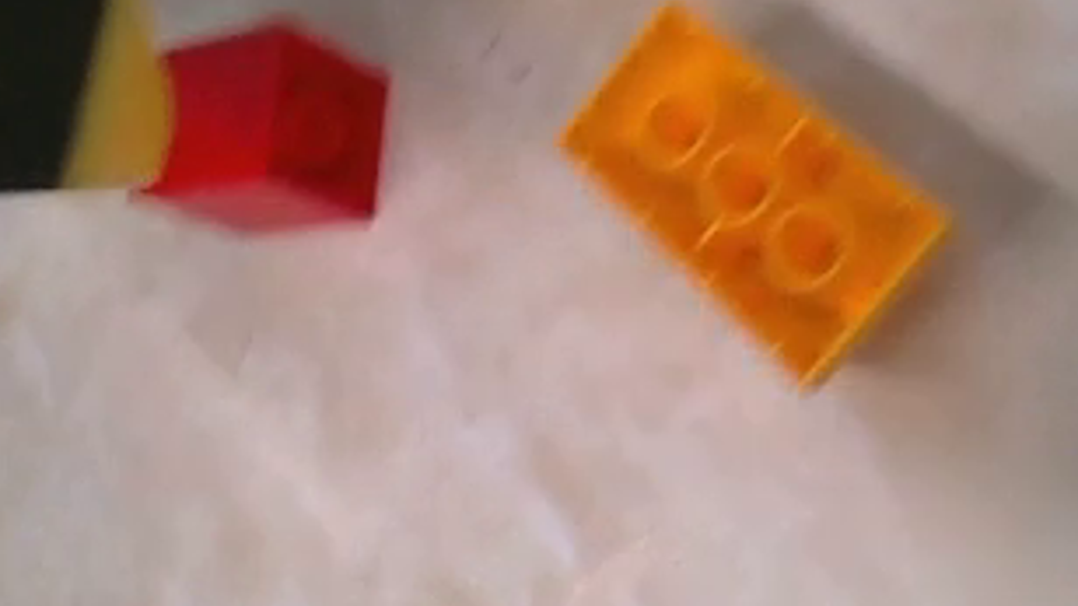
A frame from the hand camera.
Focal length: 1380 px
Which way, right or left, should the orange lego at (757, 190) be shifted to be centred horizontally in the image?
left

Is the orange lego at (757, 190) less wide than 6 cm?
yep

